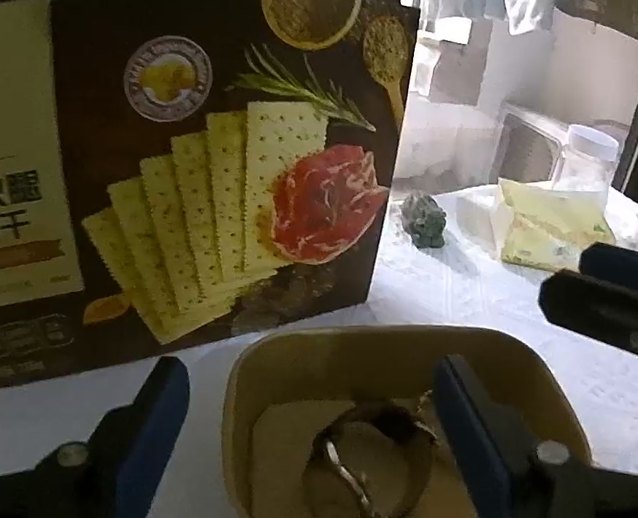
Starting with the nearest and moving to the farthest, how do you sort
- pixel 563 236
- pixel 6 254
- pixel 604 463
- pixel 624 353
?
pixel 6 254
pixel 604 463
pixel 624 353
pixel 563 236

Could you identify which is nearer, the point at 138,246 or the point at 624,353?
the point at 138,246

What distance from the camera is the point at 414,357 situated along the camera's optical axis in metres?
0.24

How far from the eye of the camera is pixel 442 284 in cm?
36.8

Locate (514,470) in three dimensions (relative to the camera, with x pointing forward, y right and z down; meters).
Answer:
(0.073, 0.037, 0.040)

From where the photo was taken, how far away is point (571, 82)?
1965 millimetres

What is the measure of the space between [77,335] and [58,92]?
0.453ft

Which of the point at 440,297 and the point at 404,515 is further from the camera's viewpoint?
the point at 440,297

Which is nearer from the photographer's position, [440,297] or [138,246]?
[138,246]

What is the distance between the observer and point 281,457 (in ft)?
0.71

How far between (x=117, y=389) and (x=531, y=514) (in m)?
0.24

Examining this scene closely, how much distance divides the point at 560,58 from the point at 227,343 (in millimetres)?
2429

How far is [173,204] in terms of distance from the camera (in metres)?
0.22

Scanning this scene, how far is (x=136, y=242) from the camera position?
0.713ft

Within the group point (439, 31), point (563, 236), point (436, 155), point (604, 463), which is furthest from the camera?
point (436, 155)

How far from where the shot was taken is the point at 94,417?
0.22m

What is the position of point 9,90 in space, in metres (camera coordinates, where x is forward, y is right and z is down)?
(0.144, -0.128, -0.069)

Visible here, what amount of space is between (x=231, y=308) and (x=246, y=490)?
4.81 inches

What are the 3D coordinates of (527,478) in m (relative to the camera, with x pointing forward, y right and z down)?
(0.072, 0.040, 0.042)

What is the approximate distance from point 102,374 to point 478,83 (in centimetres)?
230.9

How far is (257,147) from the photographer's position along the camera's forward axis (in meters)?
0.22

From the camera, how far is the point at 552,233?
37.9 cm

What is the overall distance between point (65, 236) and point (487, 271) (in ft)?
1.11
